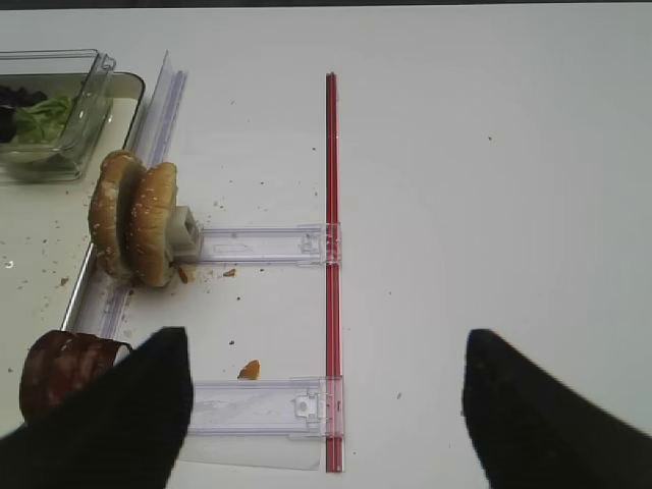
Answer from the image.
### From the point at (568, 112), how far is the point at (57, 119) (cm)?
Roughly 49.2 centimeters

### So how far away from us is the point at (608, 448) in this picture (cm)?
Roughly 7.0 centimeters

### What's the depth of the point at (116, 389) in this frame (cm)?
Roughly 8.7 centimeters

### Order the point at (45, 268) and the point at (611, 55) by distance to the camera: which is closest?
The point at (45, 268)

